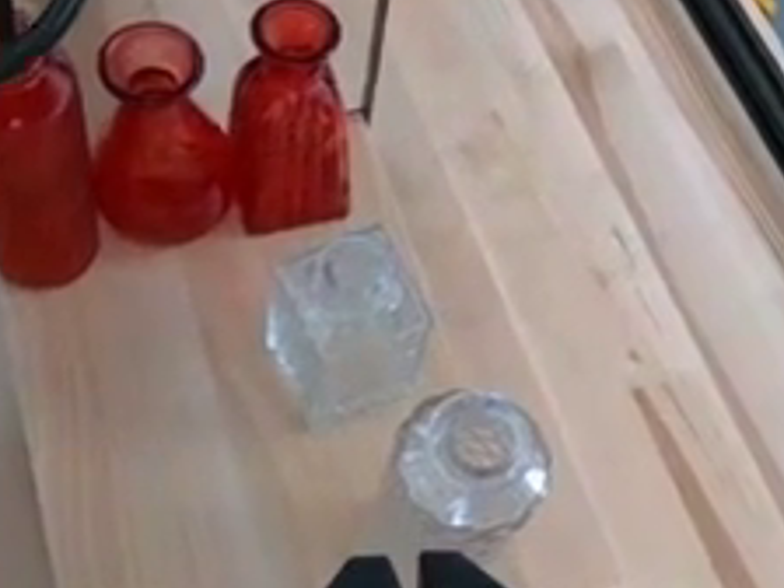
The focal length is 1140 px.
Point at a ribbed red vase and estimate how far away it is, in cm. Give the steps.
Pixel: (162, 148)
Edge pixels: (156, 243), (169, 27)
Apparent size = sqrt((169 - 156)^2 + (243 - 27)^2) = 216 px
Physical size: about 10.0 cm
Depth = focal length * physical size / apparent size = 1140 * 10.0 / 216 = 52.8 cm
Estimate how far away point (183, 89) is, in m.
0.468
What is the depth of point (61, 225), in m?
0.505
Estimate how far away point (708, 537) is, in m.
0.547
